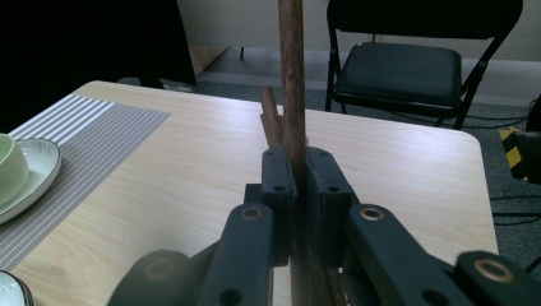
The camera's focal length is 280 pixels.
How far is the surface at (x=422, y=142) from where the picture was taken?
approx. 39.0 cm
So is the surface at (x=444, y=149) further from the camera than 64 cm, would you say?
no
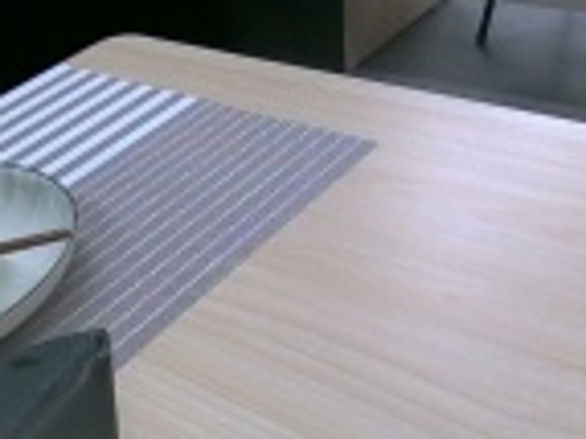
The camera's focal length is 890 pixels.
How far is the surface at (x=301, y=289) from where the picture was taken?
approx. 44.4 cm
So is the surface at (x=583, y=322) further from the camera than 90 cm, would you say?
no
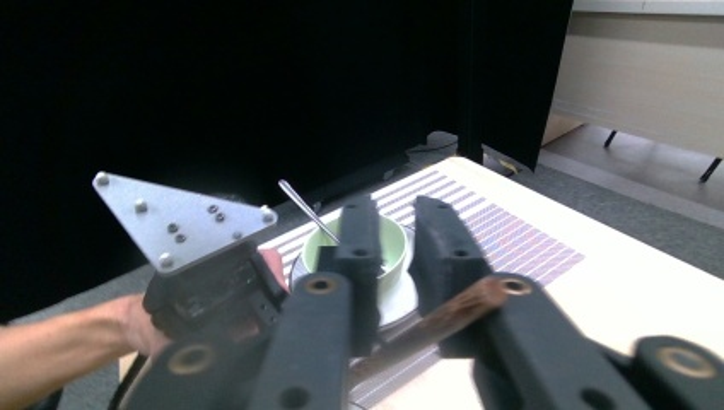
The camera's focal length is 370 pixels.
How far is the surface at (x=154, y=344) from where the picture was taken?
approx. 19.9 cm
So is the surface at (x=601, y=45) further from the camera than 320 cm, would you say?
no
